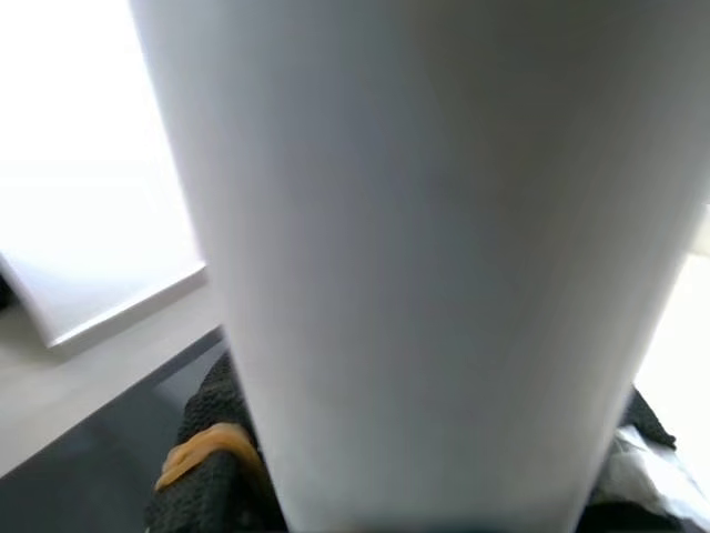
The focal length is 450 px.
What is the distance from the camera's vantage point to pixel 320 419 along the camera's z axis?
60 millimetres

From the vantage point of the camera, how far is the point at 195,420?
67 mm

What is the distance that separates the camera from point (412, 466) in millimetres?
61

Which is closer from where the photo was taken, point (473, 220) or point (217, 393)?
point (473, 220)

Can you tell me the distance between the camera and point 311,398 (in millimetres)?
59

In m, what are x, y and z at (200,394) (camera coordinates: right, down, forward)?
(-0.023, 0.020, 0.069)

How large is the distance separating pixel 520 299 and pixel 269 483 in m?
0.046

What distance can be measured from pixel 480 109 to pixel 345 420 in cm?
4.1

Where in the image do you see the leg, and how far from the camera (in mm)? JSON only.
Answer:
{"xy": [422, 244], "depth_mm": 44}

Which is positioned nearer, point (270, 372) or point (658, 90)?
point (658, 90)

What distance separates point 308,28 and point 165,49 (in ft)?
0.052

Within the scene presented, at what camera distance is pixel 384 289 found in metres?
0.048

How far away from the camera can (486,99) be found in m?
0.039

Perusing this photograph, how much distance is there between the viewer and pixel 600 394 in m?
0.060

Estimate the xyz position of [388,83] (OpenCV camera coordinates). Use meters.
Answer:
(0.003, -0.016, 0.039)

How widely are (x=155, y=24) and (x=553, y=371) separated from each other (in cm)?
5.8

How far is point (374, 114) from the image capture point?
1.59 inches
